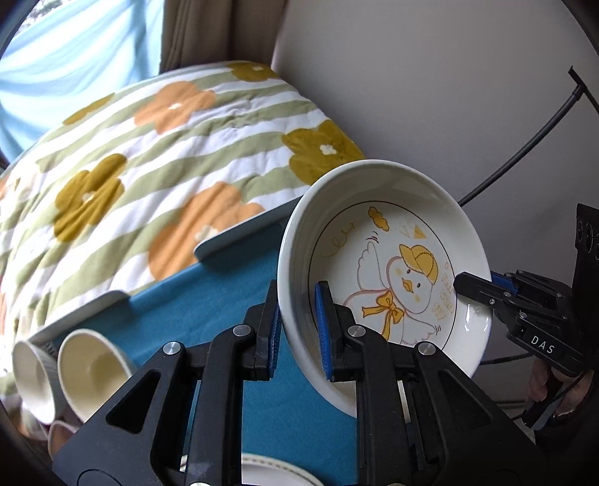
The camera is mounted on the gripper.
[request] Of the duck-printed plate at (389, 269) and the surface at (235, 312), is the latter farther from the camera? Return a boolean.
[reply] true
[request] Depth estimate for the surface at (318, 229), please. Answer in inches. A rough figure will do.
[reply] It's roughly 6 inches from the lens.
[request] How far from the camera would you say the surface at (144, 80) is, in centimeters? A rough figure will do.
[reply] About 71 centimeters.
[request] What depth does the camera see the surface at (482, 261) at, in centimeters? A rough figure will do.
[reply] I'd say 15 centimeters.
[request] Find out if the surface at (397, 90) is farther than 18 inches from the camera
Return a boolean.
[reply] true
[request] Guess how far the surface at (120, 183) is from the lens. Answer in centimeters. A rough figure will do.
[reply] Roughly 51 centimeters from the viewpoint.
